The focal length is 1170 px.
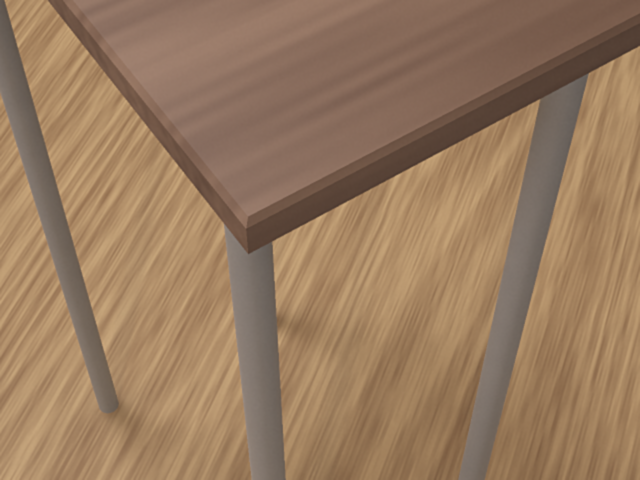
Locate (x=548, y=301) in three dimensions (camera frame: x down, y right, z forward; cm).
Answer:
(2.5, 9.4, 48.0)

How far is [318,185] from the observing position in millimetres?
166

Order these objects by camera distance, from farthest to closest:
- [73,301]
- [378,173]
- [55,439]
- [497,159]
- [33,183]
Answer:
[497,159] → [55,439] → [73,301] → [33,183] → [378,173]

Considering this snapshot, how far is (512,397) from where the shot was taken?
1.488ft

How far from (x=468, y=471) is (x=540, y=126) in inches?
5.86

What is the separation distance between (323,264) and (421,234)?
4.5 centimetres

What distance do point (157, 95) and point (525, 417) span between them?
1.001ft

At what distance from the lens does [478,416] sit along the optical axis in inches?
12.54

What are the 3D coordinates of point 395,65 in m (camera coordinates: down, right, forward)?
(-0.027, 0.012, 0.180)

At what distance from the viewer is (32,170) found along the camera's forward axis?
0.33 m

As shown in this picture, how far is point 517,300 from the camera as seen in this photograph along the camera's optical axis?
10.67 inches

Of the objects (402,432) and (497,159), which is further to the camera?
(497,159)

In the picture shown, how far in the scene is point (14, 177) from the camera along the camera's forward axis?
52.1 centimetres

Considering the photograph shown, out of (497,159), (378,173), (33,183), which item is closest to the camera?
(378,173)

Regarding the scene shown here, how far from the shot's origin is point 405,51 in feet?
0.59

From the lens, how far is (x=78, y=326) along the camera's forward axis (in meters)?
0.40

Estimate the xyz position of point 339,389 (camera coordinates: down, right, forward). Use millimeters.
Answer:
(58, 8, 456)

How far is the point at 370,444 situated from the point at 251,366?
0.758ft

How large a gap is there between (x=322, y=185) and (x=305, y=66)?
2.3 centimetres

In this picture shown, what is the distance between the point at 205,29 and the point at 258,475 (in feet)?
0.37

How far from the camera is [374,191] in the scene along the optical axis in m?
0.52

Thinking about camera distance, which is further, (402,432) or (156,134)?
(402,432)
